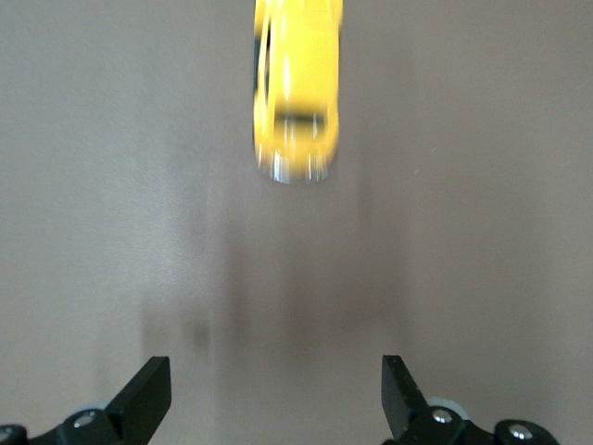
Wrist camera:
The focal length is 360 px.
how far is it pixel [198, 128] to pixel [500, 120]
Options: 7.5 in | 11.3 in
7.5 in
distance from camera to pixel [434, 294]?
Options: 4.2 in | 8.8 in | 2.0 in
8.8 in
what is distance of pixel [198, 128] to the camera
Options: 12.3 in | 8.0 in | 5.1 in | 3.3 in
8.0 in
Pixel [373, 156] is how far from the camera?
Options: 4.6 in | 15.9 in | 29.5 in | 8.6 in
8.6 in
